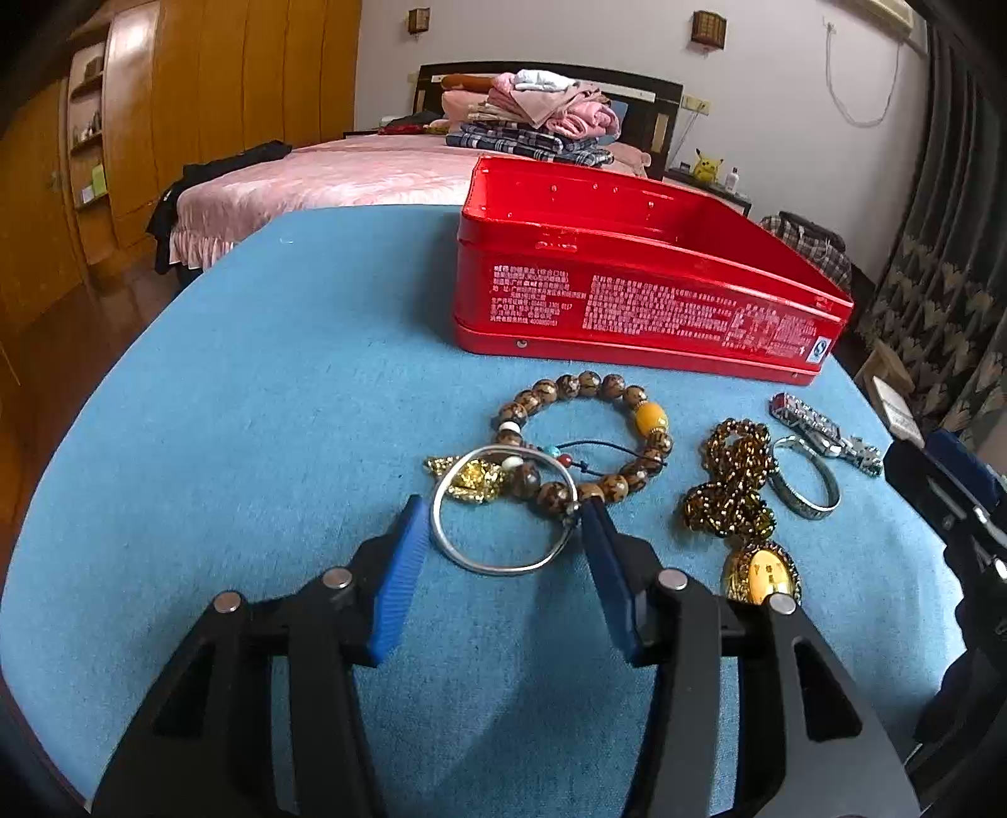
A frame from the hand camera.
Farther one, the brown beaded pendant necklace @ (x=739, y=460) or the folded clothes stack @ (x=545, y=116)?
folded clothes stack
